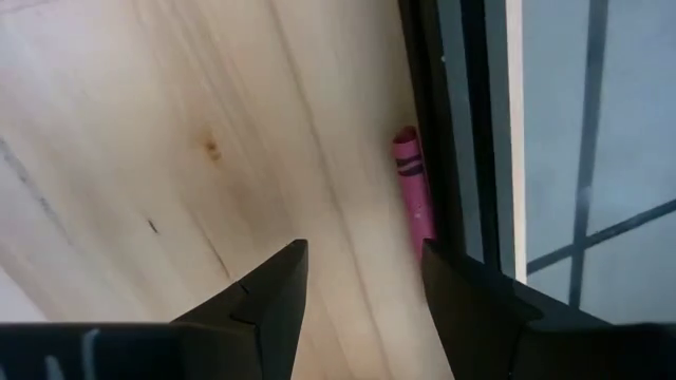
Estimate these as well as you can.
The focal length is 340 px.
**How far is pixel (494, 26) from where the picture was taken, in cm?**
8.3 cm

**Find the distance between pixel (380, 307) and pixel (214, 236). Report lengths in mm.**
73 mm

